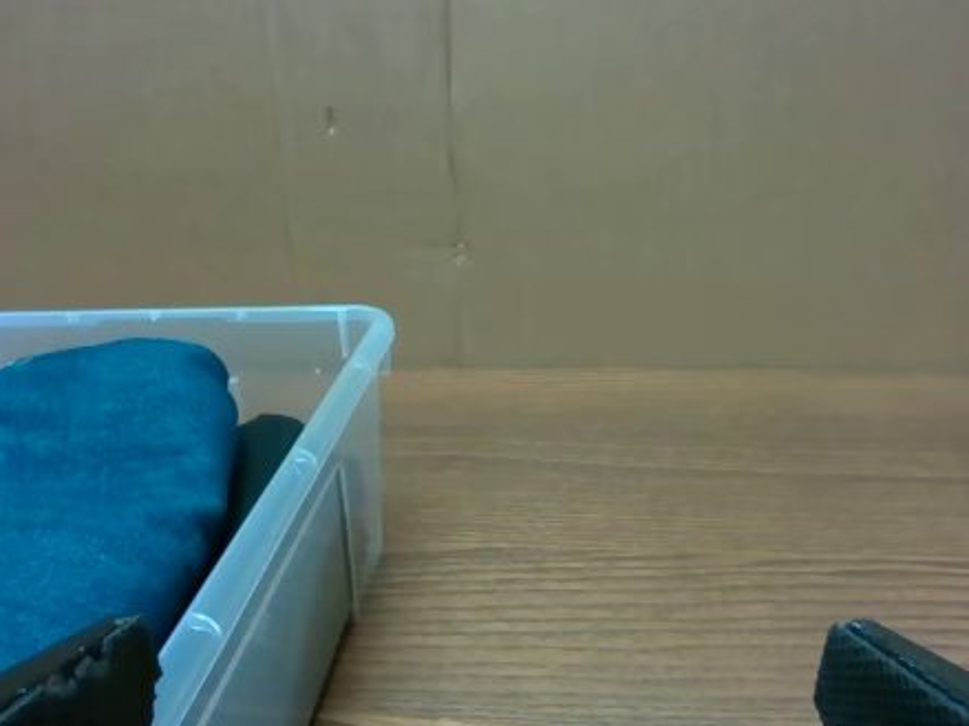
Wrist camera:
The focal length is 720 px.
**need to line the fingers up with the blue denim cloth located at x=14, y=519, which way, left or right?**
Left, that's it.

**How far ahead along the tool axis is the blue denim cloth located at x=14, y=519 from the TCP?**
About 139 millimetres along the axis.

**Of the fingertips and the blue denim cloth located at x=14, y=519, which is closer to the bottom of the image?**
The fingertips are nearer the bottom of the image than the blue denim cloth located at x=14, y=519.

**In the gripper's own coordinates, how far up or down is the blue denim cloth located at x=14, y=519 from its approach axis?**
You'd move 75 millimetres down.

